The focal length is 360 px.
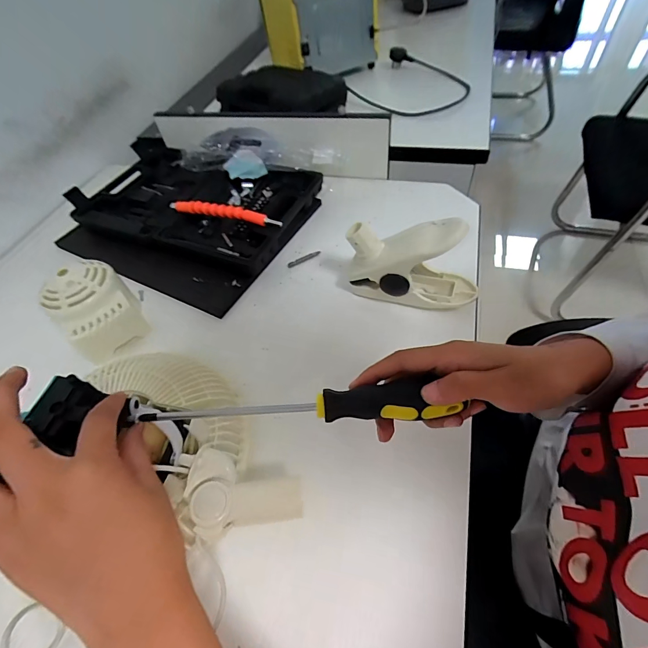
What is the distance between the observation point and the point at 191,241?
18.88 inches

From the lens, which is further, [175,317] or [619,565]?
[175,317]

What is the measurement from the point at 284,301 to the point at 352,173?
271 millimetres

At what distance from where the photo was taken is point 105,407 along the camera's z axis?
214mm

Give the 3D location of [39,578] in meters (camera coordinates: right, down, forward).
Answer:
(-0.137, 0.122, 0.171)

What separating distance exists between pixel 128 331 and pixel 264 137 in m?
0.359

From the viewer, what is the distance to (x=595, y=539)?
0.723 feet

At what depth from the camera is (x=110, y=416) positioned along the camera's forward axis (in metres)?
0.211

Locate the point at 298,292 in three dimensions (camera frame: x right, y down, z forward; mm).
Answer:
(-32, -40, 448)

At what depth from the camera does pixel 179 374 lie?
0.334 metres

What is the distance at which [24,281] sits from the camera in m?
0.520

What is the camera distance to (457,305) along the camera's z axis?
0.388 meters

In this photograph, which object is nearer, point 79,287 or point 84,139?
point 79,287

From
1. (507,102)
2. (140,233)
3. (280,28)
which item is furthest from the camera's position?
(507,102)

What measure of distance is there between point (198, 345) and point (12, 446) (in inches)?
9.65

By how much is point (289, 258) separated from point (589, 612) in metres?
0.424

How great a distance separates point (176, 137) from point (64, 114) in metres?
0.192

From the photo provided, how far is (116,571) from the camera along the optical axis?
17.3 centimetres

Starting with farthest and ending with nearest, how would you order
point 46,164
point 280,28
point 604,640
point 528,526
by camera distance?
point 280,28
point 46,164
point 528,526
point 604,640

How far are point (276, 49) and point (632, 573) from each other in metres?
1.092

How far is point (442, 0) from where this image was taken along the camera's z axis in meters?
0.996

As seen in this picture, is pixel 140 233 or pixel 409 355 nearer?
pixel 409 355

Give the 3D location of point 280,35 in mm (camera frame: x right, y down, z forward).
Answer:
(-99, -654, 806)
